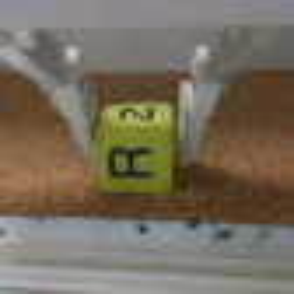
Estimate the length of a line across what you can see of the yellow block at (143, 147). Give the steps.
Physical span ≈ 3.5 cm
Opposite edges: (96, 147), (173, 147)
Apparent span = 173 - 96 = 77 px
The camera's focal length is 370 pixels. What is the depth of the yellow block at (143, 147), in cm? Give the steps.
Depth = focal length * physical span / apparent span = 370 * 3.5 / 77 = 16.8 cm
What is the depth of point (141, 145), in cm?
16.5
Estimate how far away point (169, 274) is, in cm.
13.9
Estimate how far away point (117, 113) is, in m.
0.174
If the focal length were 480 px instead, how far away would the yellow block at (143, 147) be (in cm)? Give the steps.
Depth = focal length * physical span / apparent span = 480 * 3.5 / 77 = 21.8 cm
